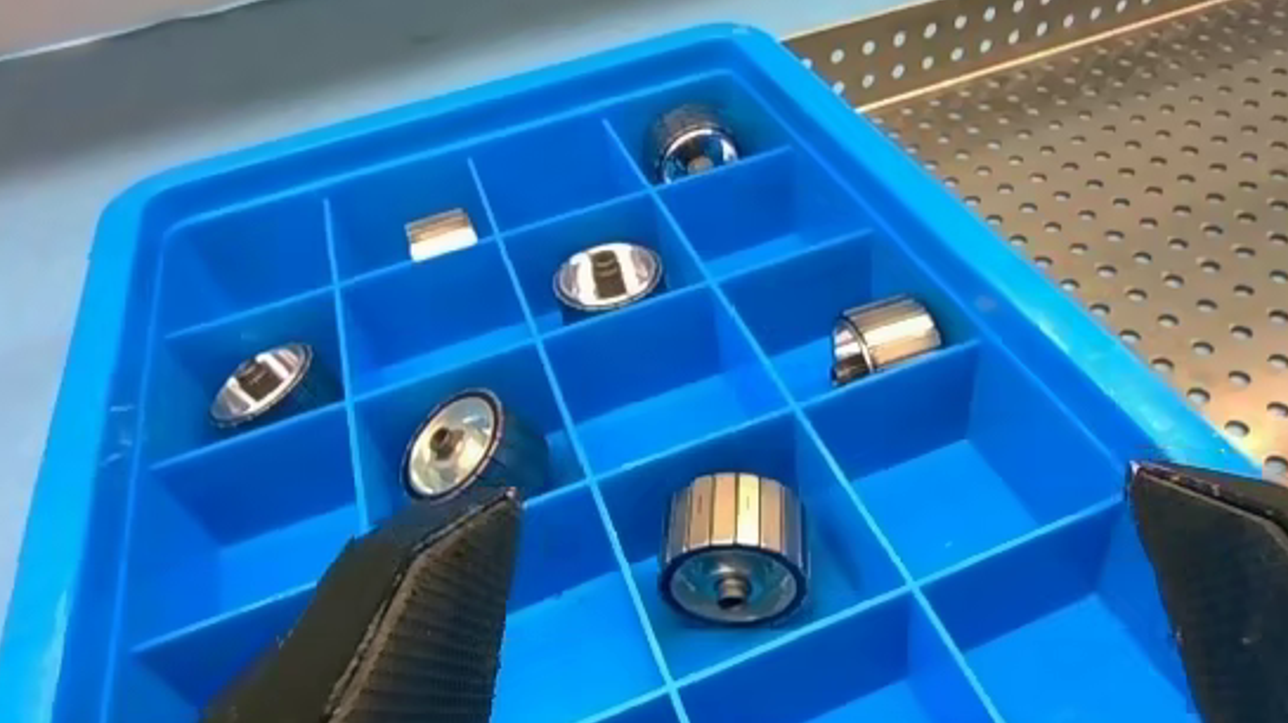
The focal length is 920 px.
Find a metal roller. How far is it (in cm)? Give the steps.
Location: (736, 568)
Endpoints: (733, 473), (733, 624)
Size in the image = 624 − 473 = 151 px
Real size ≈ 3.5 cm
Depth = focal length × real size ÷ size in the image = 920 × 3.5 ÷ 151 = 21.3 cm
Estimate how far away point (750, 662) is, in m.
0.172
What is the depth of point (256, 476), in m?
0.235
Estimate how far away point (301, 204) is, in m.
0.301
